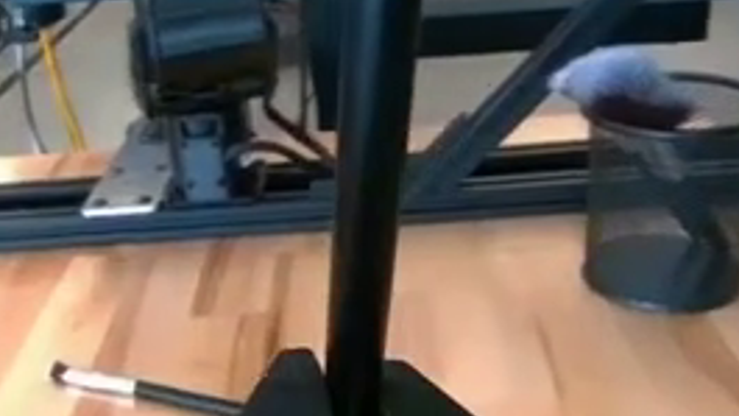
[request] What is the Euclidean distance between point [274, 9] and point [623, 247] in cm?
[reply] 23.6
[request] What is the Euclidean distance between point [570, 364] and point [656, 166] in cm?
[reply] 10.1
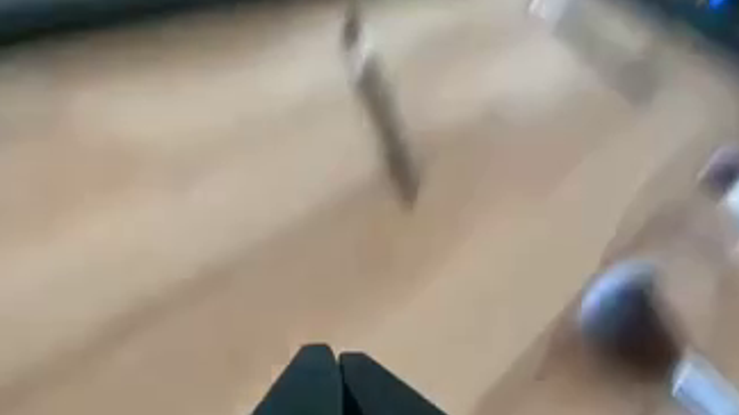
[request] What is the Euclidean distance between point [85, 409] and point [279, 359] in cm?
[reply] 5.9
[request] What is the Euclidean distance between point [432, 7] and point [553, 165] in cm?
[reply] 12.8
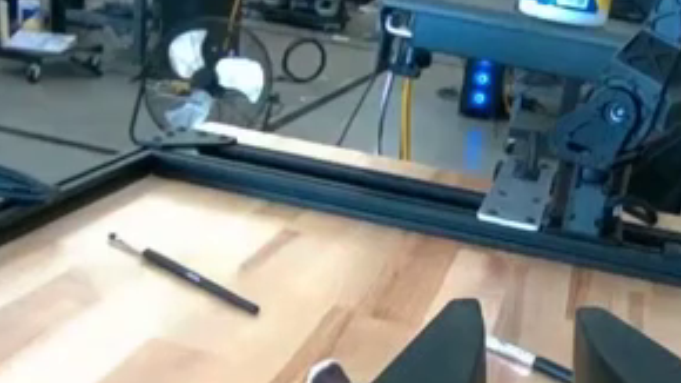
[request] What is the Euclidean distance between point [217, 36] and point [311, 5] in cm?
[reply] 155.7
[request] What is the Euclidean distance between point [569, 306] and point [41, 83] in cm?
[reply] 398.3
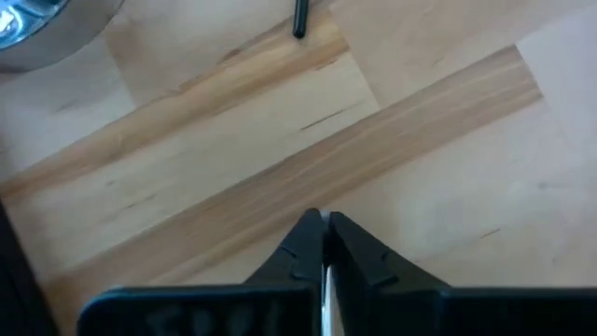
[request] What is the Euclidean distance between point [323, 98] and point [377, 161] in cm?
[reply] 3.0
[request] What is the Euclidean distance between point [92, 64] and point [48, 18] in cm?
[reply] 2.0
